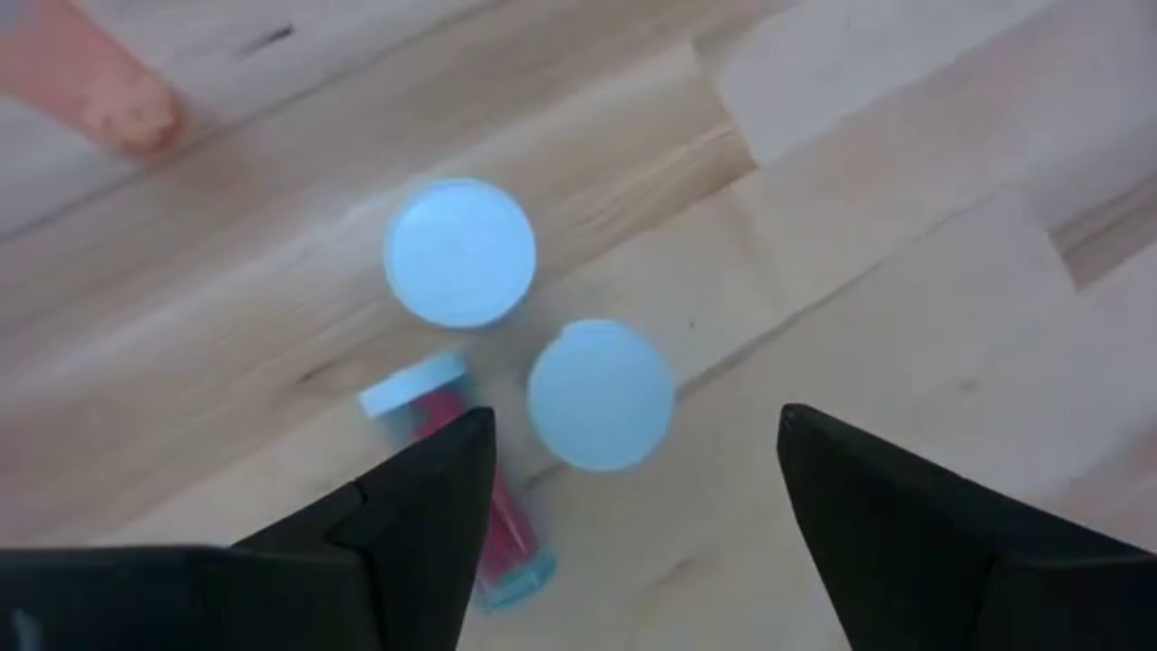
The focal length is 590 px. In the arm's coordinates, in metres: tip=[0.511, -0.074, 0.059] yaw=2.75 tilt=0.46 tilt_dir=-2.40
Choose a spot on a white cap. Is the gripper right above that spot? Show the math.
White cap: at (460, 235)
Spot straight below the gripper: (638, 433)
Error right in the picture: about -0.033 m
Error up in the picture: about 0.035 m
Picture right, in the arm's axes = (cos(yaw), sin(yaw)) = (cos(2.75), sin(2.75)) = (-0.924, 0.382)
Picture up, in the arm's axes = (-sin(yaw), cos(yaw)) = (-0.382, -0.924)
Move = error right * picture right + error up * picture up = -0.033 * (-0.924, 0.382) + 0.035 * (-0.382, -0.924) = (0.017, -0.045) m
New position = tip + move = (0.511, -0.074) + (0.017, -0.045) = (0.528, -0.119) m
Length of the move = sqrt(0.017^2 + (-0.045)^2) = 0.048 m
Lined up (within 0.02 m)? 0.048 >= 0.02, so no
